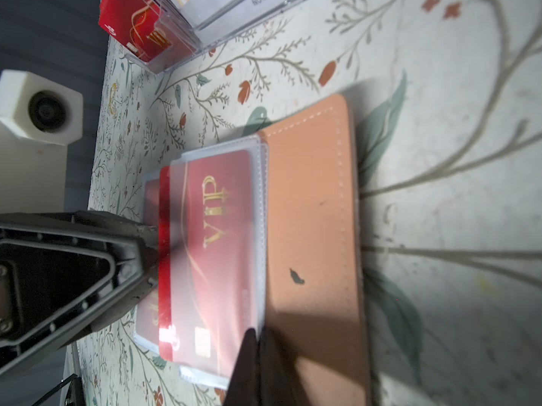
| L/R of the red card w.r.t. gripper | Left |
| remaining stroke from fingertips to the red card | 24 millimeters |
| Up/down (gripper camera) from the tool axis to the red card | Up |
